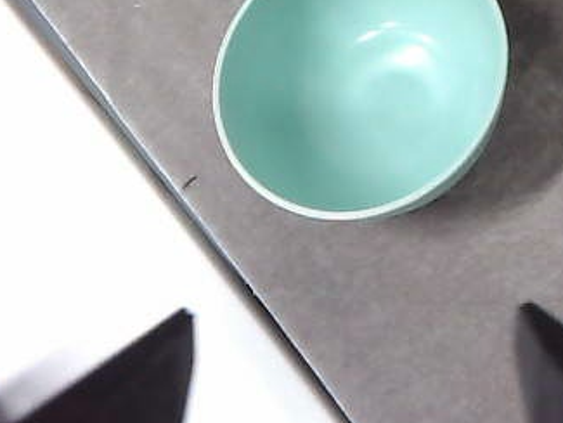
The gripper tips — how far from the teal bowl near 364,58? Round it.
about 0.24 meters
